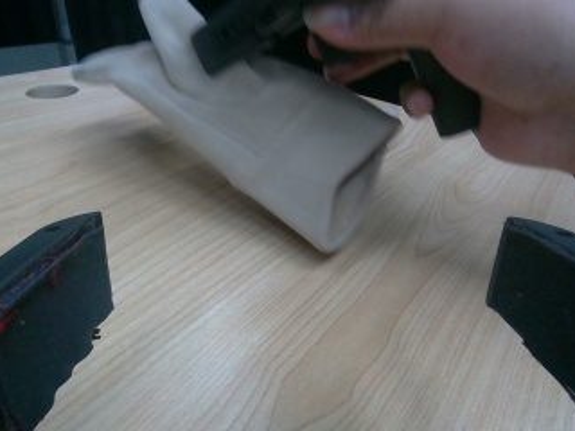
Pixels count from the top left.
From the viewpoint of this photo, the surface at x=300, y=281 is 19.1cm away.
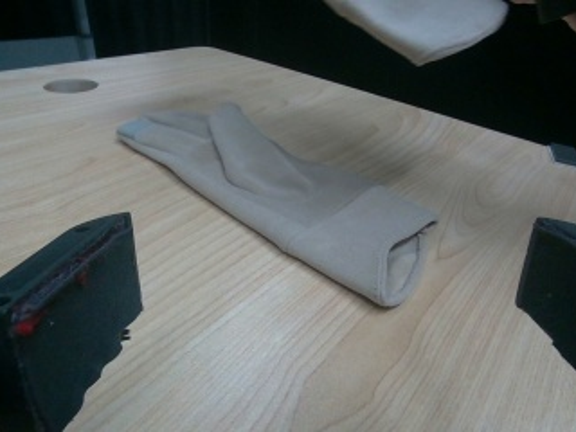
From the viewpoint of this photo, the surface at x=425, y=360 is 15.6cm away.
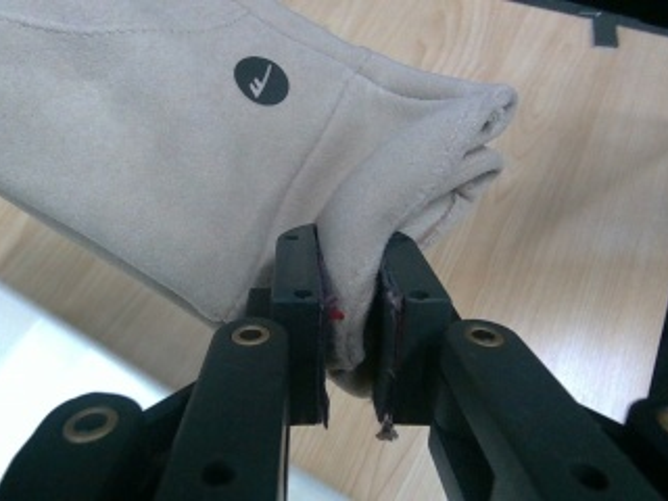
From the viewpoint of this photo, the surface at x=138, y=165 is 11.1cm away.
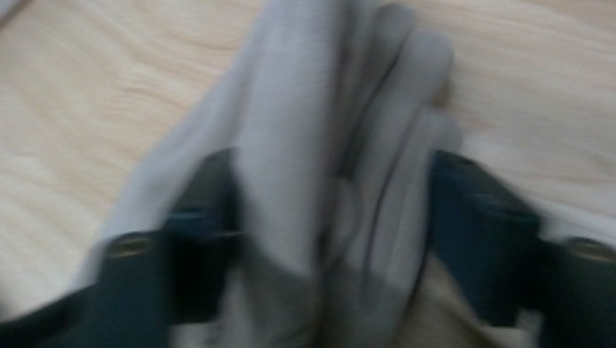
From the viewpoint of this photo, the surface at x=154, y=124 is 15.4cm away.
